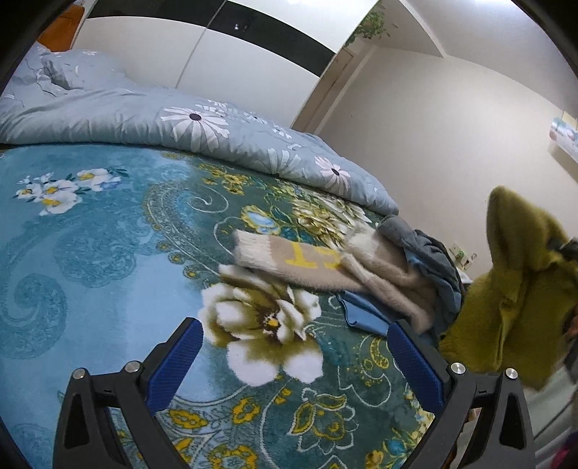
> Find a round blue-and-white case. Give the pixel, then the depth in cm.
I can't spot any round blue-and-white case.
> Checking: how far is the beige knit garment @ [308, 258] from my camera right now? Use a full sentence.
The beige knit garment @ [308, 258] lies at roughly 34.6cm from the camera.
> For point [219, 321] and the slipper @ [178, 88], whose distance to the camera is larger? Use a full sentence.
I don't see a slipper.
